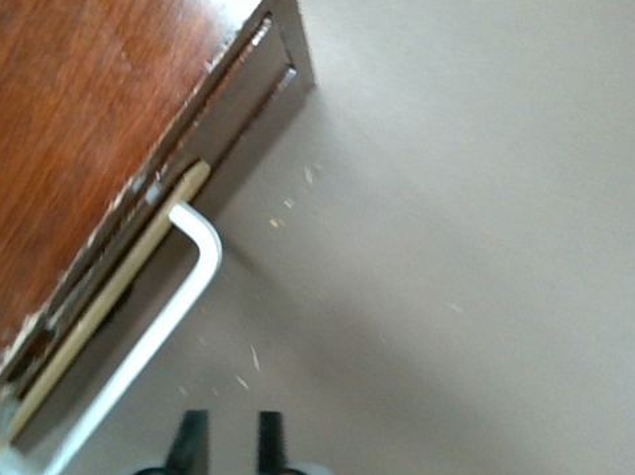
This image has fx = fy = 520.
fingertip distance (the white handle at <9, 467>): 0.147 m
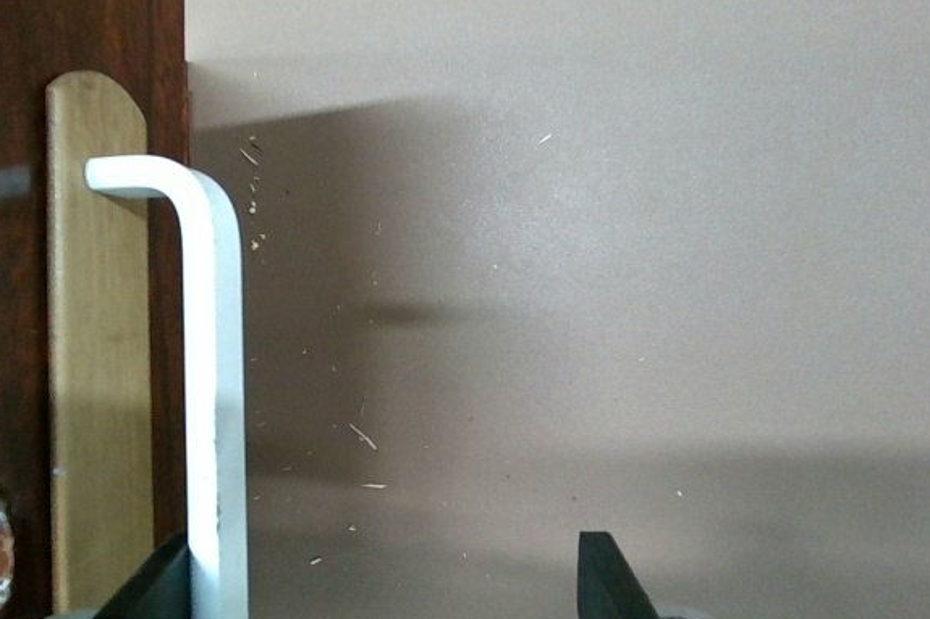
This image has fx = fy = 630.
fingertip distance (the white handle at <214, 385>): 0.066 m
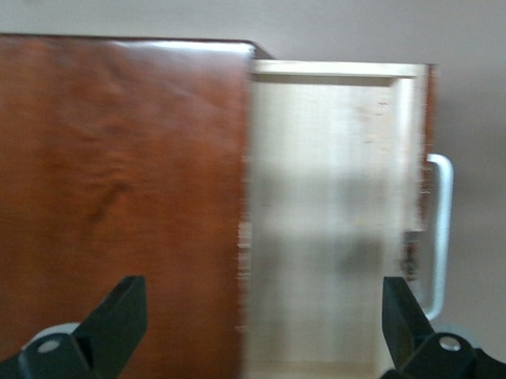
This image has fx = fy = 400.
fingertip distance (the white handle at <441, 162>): 0.282 m
